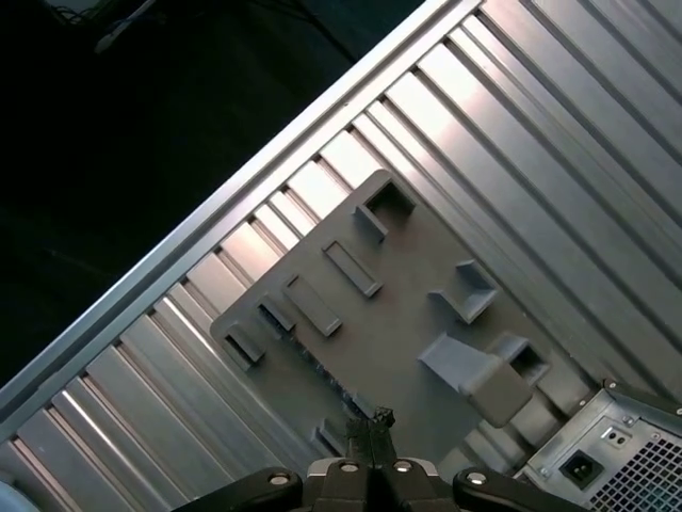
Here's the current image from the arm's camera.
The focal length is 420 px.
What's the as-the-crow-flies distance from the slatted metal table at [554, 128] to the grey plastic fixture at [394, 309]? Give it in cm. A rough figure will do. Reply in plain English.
A straight line from the slatted metal table at [554, 128] to the grey plastic fixture at [394, 309] would be 22 centimeters long.
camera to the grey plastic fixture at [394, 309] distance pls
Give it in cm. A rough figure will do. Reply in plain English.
Seen from the camera, the grey plastic fixture at [394, 309] lies at a depth of 36 centimeters.
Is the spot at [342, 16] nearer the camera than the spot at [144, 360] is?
No
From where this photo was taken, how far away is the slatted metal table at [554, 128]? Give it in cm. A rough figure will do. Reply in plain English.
Along the camera's viewing axis, the slatted metal table at [554, 128] is 38 centimeters out.
